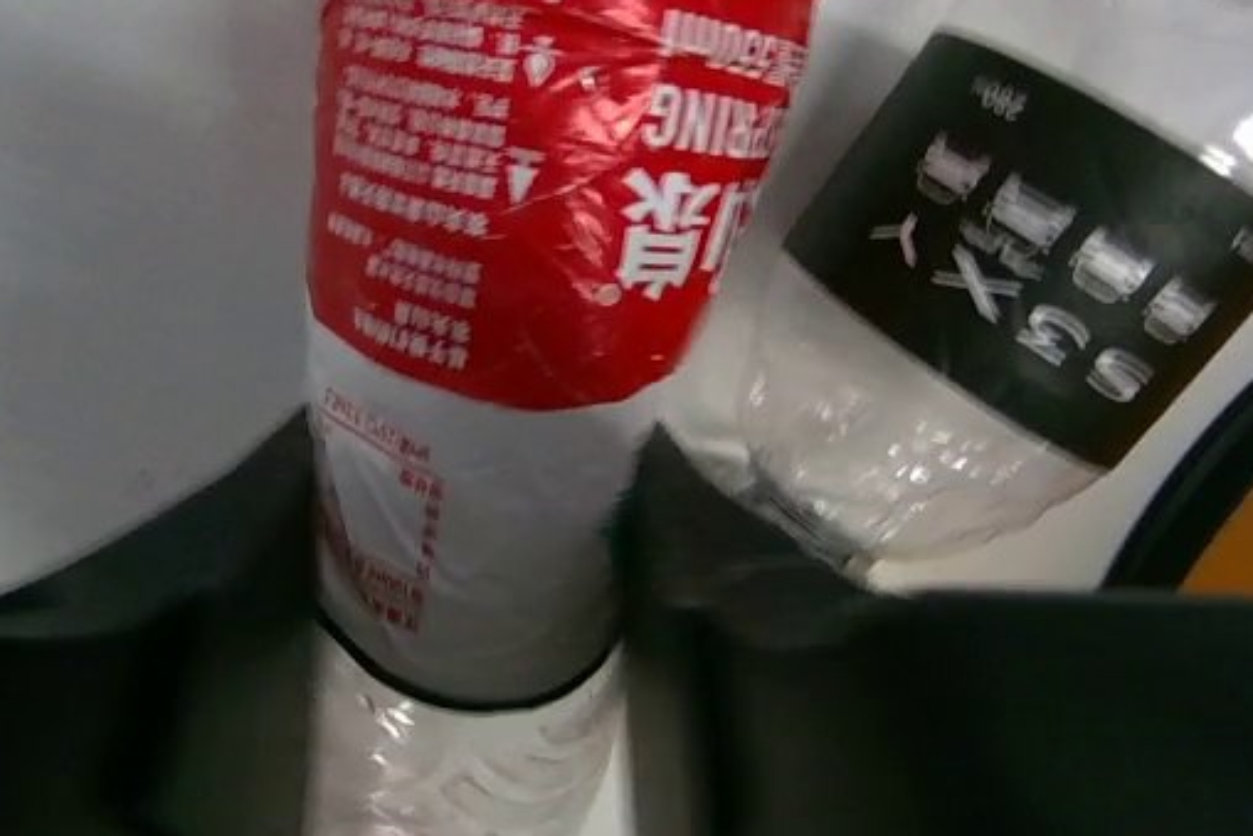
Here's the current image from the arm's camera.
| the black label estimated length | 2 inches |
